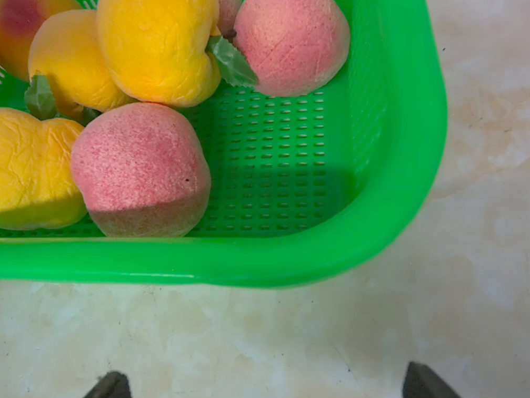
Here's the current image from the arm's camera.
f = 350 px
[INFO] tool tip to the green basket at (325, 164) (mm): 159
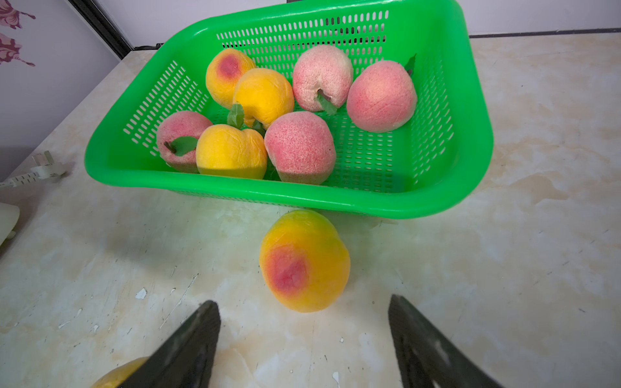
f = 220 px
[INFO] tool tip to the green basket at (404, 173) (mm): 201
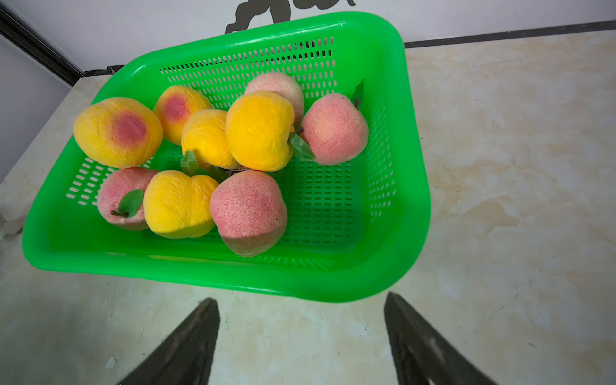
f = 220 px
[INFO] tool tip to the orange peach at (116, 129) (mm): 255
